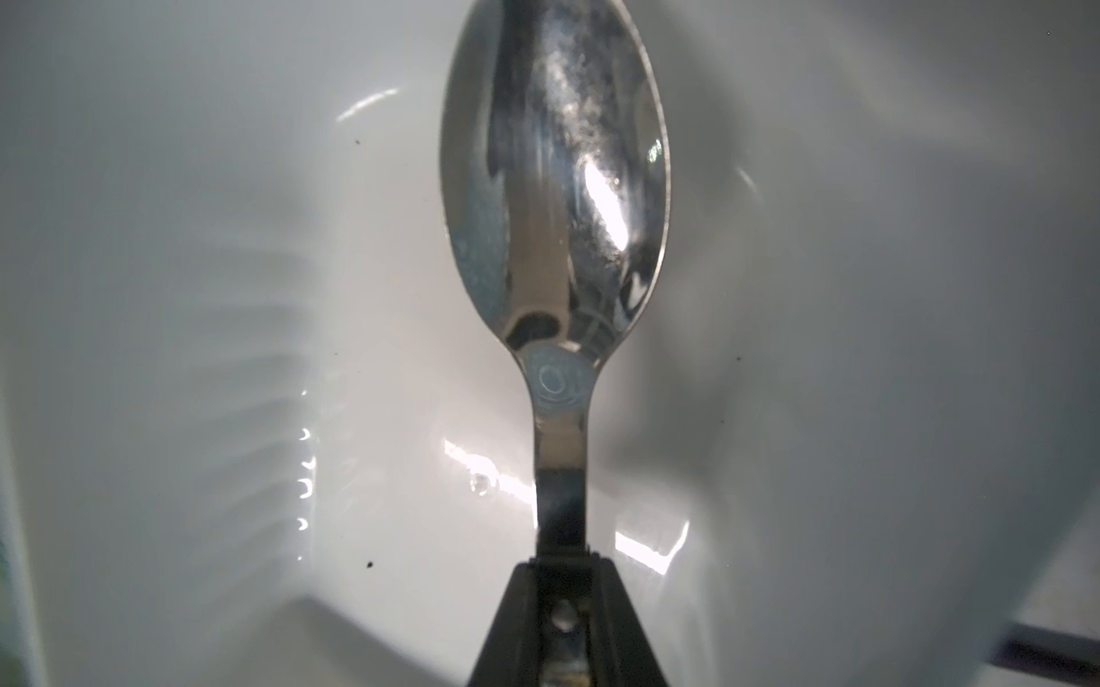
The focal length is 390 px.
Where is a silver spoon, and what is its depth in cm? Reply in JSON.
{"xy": [556, 170], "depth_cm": 7.7}
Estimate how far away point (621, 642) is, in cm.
6.6
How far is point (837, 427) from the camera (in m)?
0.100
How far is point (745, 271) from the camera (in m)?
0.097
